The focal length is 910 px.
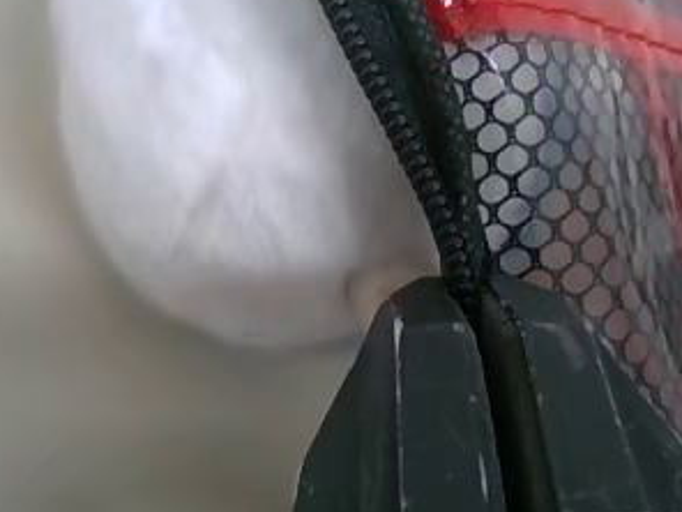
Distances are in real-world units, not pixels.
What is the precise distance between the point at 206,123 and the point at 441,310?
0.039 meters

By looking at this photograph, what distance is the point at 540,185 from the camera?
0.101 m

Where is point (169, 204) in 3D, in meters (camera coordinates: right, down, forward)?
(-0.020, -0.006, 0.109)

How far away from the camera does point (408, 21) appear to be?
8.8 centimetres

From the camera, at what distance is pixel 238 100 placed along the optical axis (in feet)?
0.343

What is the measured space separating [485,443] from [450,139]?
0.111 ft

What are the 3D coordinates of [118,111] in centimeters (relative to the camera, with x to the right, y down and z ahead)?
(-2.6, -1.7, 11.0)

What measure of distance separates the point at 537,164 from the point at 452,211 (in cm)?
1.7

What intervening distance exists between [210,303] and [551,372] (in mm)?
62

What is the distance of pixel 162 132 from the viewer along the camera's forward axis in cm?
10.6

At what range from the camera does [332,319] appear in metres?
0.120

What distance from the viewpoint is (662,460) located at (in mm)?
67

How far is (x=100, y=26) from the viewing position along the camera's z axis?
0.378 feet

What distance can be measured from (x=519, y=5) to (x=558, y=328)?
0.045 metres

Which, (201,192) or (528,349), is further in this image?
(201,192)

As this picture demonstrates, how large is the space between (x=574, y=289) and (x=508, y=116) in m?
0.021

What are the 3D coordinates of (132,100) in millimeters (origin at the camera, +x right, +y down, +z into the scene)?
(-25, -19, 109)

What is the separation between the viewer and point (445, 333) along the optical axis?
76 mm

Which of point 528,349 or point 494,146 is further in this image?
point 494,146

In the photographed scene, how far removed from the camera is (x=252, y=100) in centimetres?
10.5

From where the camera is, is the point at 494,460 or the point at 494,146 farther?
the point at 494,146
